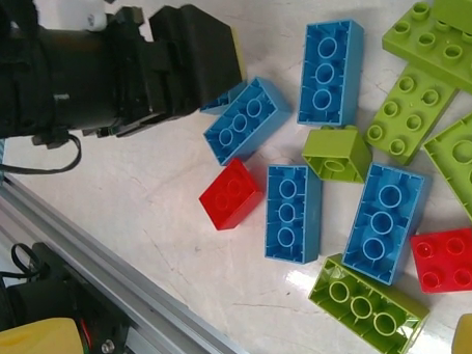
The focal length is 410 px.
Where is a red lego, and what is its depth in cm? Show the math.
Position in the image: (448, 257)
Edge pixels: (445, 232), (454, 291)
Apparent span = sqrt((454 - 445)^2 + (291 - 232)^2) = 60 px
Physical span ≈ 3.2 cm
Distance from the camera = focal length * physical span / apparent span = 410 * 3.2 / 60 = 21.9 cm
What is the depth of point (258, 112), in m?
0.282
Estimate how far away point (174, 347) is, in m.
0.371
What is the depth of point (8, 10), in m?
0.165
